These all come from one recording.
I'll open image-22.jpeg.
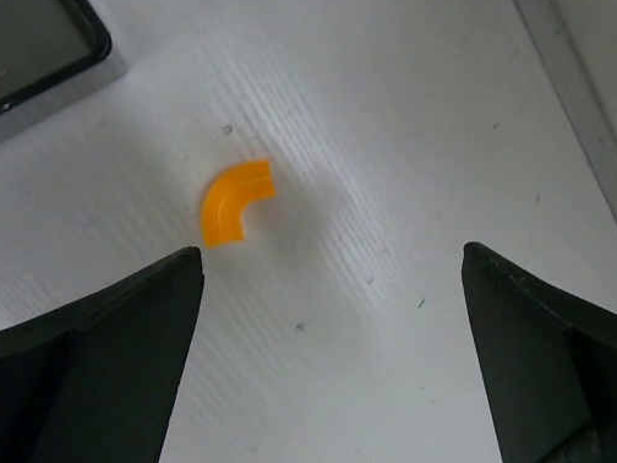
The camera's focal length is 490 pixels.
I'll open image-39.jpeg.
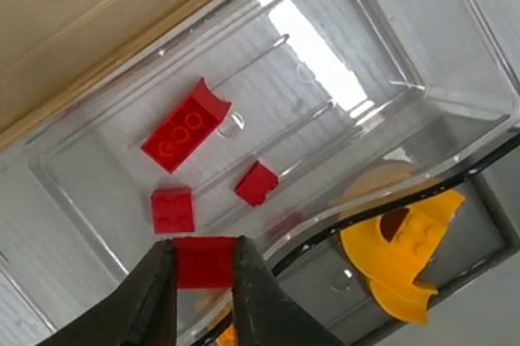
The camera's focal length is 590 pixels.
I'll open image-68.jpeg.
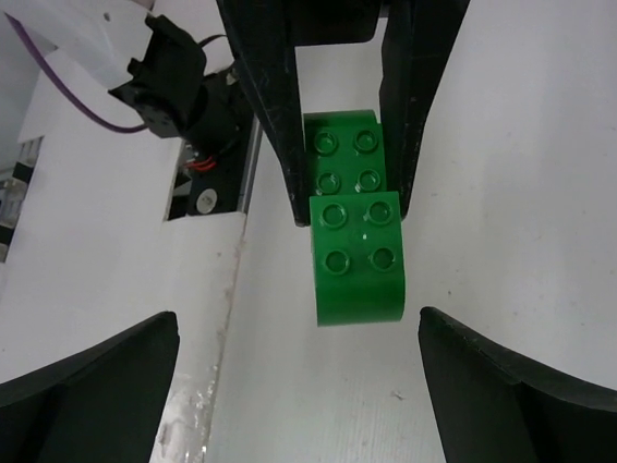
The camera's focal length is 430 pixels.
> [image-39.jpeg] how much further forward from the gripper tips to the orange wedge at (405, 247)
47 millimetres.
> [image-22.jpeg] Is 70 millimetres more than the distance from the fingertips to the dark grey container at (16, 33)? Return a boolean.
False
